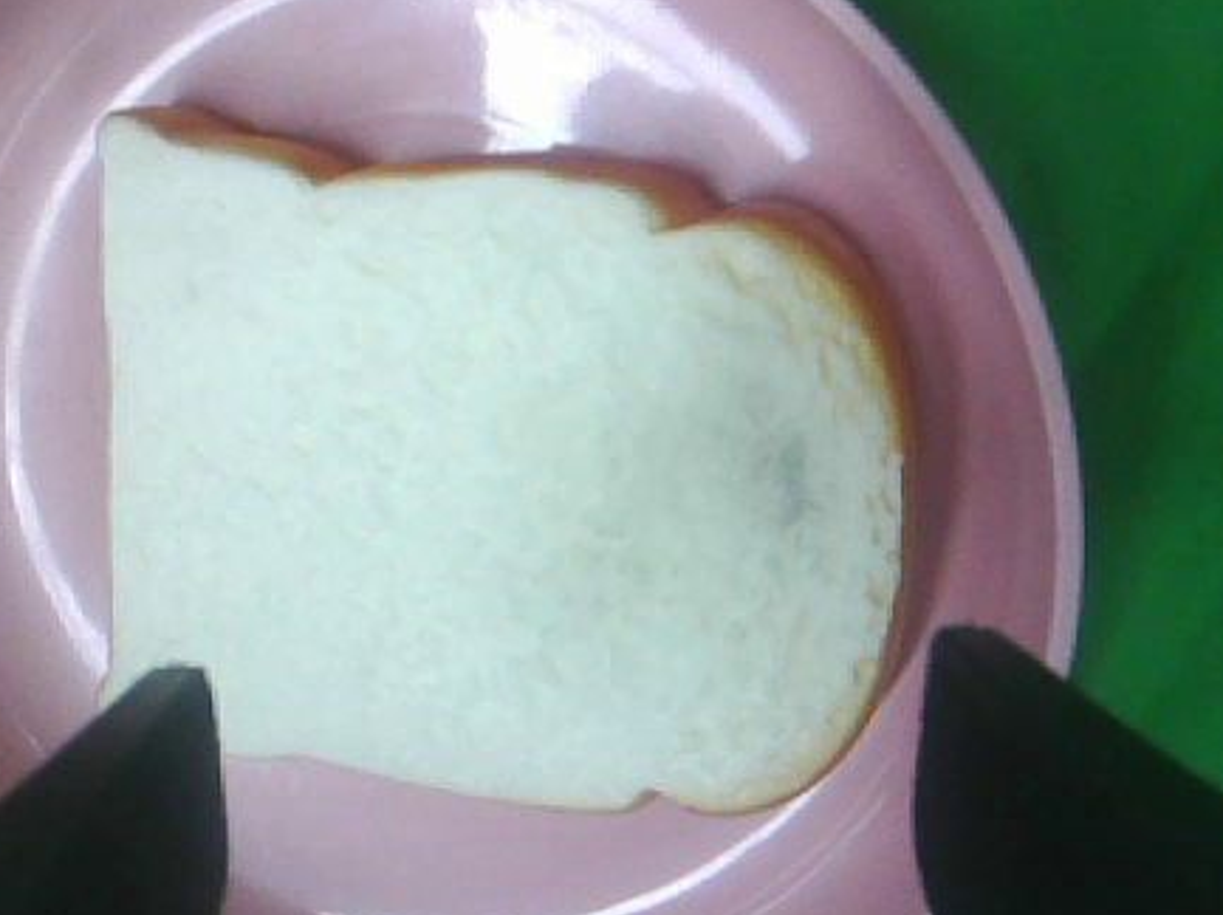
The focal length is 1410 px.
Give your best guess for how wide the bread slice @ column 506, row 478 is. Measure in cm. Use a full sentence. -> The span of the bread slice @ column 506, row 478 from edge to edge is 12.5 centimeters.
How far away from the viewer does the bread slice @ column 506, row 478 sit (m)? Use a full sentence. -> The distance from the camera to the bread slice @ column 506, row 478 is 0.216 meters.
